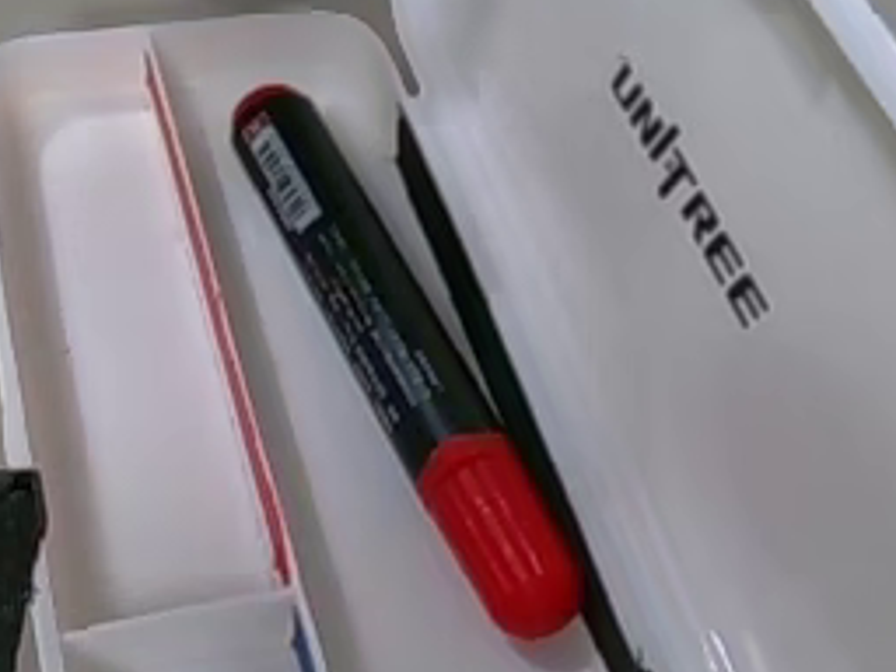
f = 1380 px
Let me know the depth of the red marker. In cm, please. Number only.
23.0
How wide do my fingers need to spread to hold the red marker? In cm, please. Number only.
1.7
